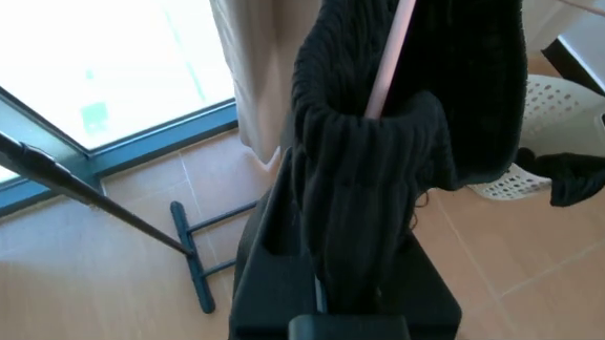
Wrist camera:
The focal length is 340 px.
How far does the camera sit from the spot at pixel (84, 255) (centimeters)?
117.2 centimeters

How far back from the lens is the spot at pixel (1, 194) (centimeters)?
118.1 centimeters

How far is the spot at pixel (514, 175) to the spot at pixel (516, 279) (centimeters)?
43.8 centimeters

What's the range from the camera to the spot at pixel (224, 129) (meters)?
1.365 meters

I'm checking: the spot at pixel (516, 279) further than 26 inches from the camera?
yes

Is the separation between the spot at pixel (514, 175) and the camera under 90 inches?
yes

